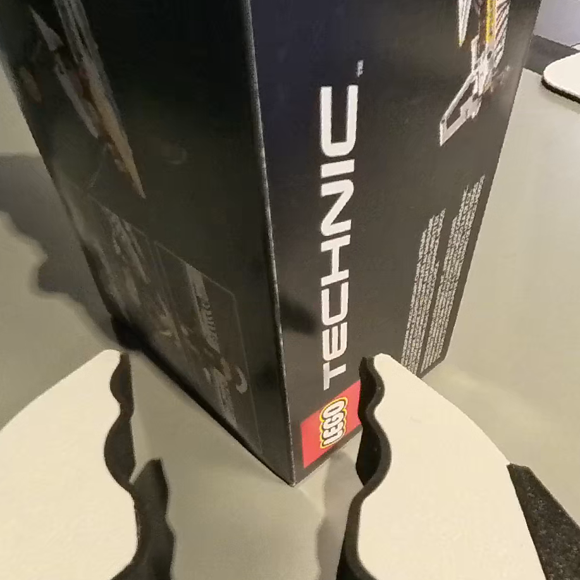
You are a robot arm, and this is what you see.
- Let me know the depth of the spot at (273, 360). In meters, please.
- 0.130 meters
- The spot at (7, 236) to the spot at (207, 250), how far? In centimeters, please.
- 25.5 centimeters
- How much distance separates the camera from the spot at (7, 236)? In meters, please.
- 0.324 meters
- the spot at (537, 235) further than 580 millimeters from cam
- no
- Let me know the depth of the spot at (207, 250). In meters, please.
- 0.127 meters
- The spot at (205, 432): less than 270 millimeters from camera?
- yes
